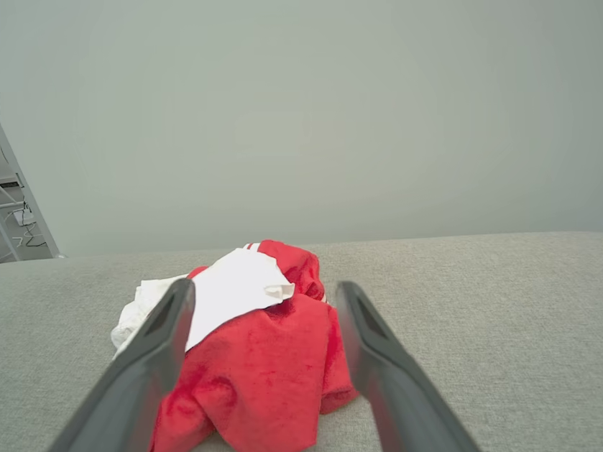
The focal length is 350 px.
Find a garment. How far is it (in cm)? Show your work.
Location: (264, 374)
Endpoints: (196, 347), (317, 427)
Size in pixels = √((317 − 196)² + (427 − 347)²) = 145 px
Real size ≈ 8.7 cm
Depth = focal length × real size / size in pixels = 350 × 8.7 / 145 = 21.0 cm
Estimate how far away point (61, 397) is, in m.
0.28
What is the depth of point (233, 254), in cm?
29.6
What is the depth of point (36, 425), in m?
0.26
